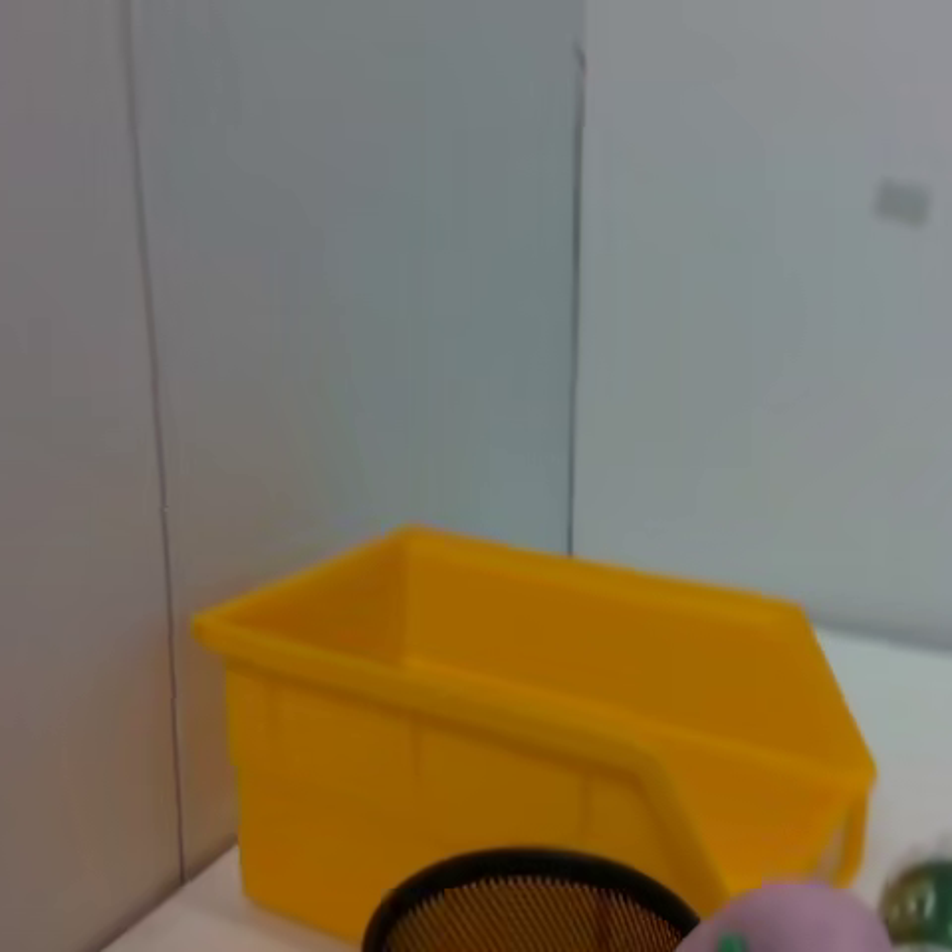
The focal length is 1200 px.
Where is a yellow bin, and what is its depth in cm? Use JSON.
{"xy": [443, 695], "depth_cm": 38.6}
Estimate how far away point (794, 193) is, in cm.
72.3
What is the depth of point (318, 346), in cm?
52.9
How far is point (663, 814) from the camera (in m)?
0.355
